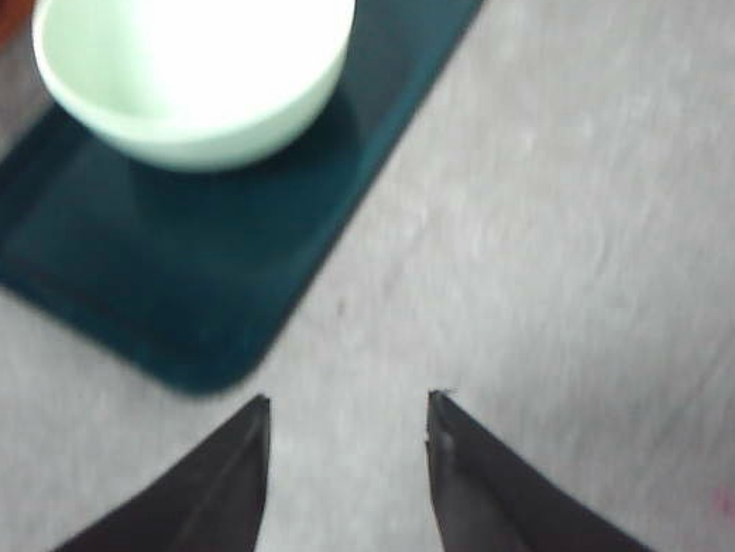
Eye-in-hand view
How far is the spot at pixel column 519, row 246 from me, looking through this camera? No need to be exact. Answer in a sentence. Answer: In this image, the depth of the spot at pixel column 519, row 246 is roughly 28 cm.
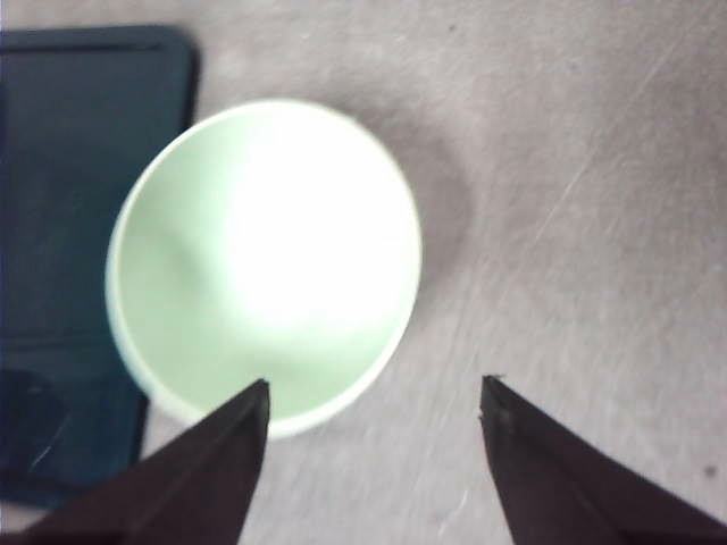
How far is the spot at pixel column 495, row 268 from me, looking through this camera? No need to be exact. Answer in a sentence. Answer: In this image, the depth of the spot at pixel column 495, row 268 is roughly 25 cm.
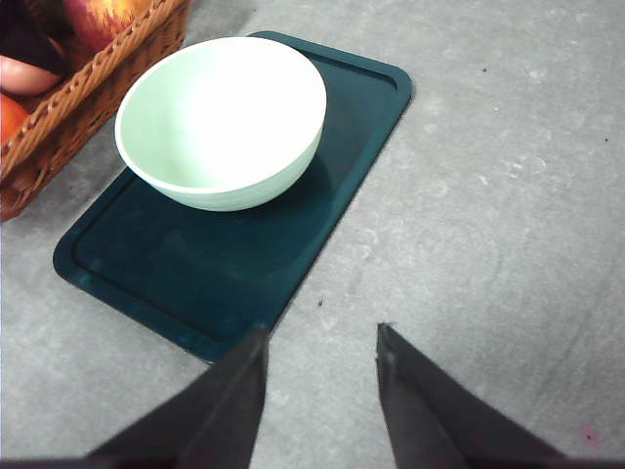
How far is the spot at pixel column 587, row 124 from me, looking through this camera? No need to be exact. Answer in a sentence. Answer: In this image, the depth of the spot at pixel column 587, row 124 is roughly 33 cm.
